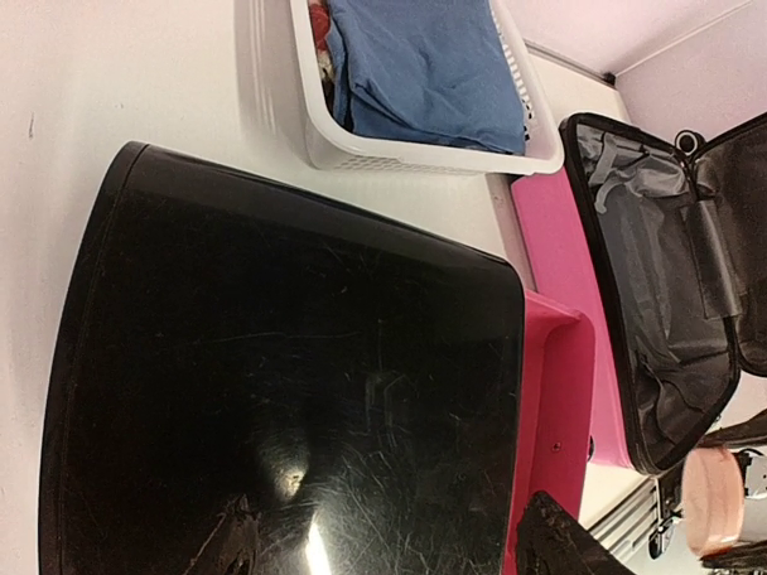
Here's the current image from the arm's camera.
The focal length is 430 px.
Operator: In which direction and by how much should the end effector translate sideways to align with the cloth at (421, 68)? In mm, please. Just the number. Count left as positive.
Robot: -28
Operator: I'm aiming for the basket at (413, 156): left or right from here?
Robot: right
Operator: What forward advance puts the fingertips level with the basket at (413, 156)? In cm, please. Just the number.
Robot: 24.5
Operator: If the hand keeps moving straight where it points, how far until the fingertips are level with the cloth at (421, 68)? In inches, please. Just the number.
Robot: 14.0
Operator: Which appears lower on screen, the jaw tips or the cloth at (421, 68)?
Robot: the jaw tips
